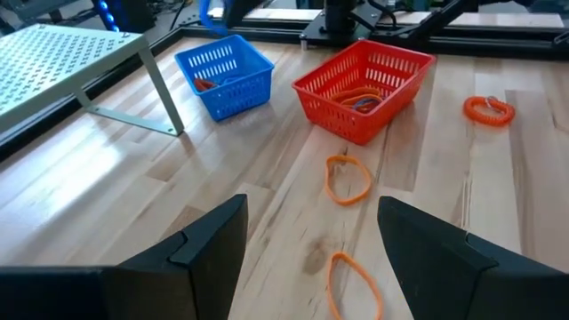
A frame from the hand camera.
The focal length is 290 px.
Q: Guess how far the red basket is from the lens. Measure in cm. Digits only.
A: 41.9
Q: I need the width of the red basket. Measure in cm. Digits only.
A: 16.3
